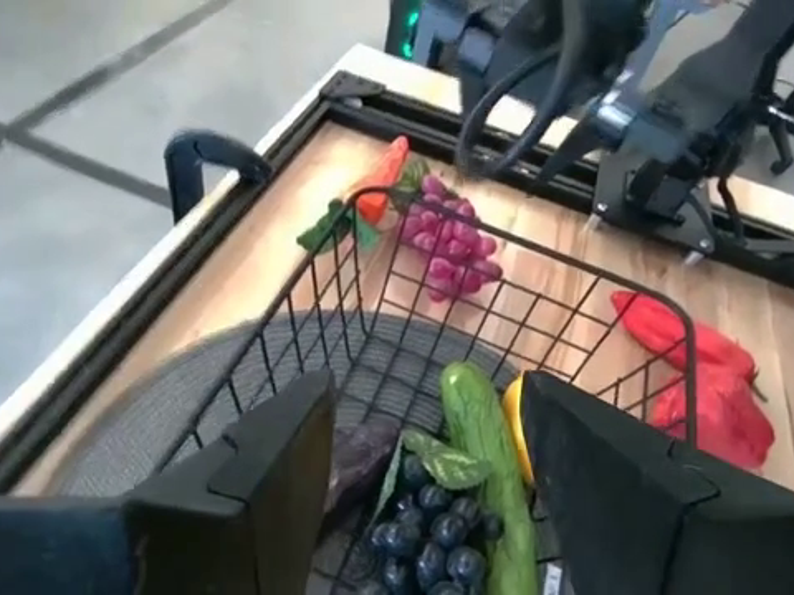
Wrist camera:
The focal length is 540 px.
What's the left-right and up-down distance between where the gripper is pointing and the cucumber located at (483, 437)? A rough figure will do. Answer in a sentence. -> Adjust 0.05 m right and 0.14 m down.
If the gripper moves 0.082 m in the direction it points, is it still short of the cucumber located at (483, 437), or not? Return a boolean. -> true
